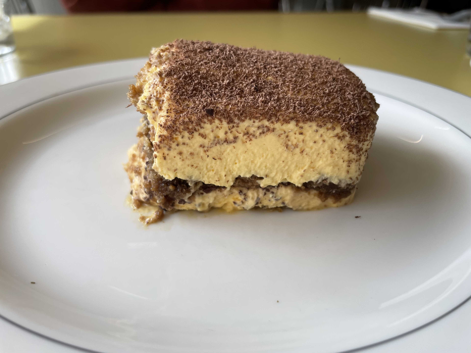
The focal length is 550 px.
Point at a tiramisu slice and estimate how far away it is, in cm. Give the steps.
Pixel: (247, 128)
Endpoints: (139, 128), (373, 132)
Apparent size = √((373 - 139)² + (132 - 128)²) = 234 px
Real size ≈ 9.0 cm
Depth = focal length · real size / apparent size = 550 · 9.0 / 234 = 21.2 cm
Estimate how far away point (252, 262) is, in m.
0.204
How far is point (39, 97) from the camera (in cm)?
27.8
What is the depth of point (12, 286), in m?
0.190
